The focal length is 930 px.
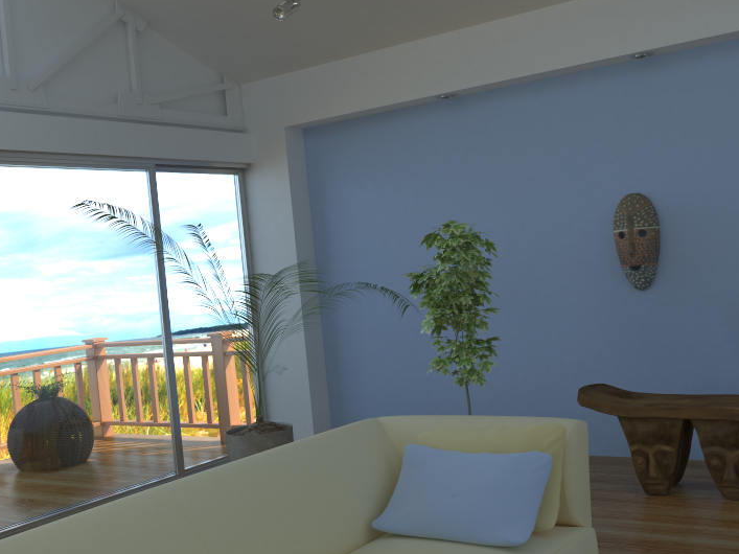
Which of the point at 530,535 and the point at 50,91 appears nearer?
the point at 530,535

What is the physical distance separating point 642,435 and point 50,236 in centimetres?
327

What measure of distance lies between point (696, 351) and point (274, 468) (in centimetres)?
296

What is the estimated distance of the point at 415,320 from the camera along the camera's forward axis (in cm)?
599

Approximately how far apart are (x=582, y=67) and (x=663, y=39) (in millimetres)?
492

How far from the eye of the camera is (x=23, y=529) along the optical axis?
4.79 metres

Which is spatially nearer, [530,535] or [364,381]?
[530,535]

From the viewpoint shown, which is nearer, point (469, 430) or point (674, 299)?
point (469, 430)

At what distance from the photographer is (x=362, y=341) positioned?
20.5 ft

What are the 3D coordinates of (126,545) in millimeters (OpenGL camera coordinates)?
(-610, -674, -2327)

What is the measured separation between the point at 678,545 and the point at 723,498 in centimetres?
72

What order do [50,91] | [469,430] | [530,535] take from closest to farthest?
1. [530,535]
2. [469,430]
3. [50,91]

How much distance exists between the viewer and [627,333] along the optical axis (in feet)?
17.1

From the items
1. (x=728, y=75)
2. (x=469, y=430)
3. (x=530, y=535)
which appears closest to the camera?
(x=530, y=535)

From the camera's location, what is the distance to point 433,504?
2906 millimetres

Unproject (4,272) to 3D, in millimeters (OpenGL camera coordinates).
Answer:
(-1907, 25, -4825)

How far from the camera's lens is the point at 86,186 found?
5.30 metres

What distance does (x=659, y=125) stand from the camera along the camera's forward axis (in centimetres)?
504

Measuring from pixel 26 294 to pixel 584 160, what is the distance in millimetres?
3167

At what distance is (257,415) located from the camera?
5175 mm

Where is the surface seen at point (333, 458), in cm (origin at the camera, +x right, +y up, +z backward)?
(-12, -60, -308)

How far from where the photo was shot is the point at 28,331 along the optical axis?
4922 mm

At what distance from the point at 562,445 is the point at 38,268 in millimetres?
3221
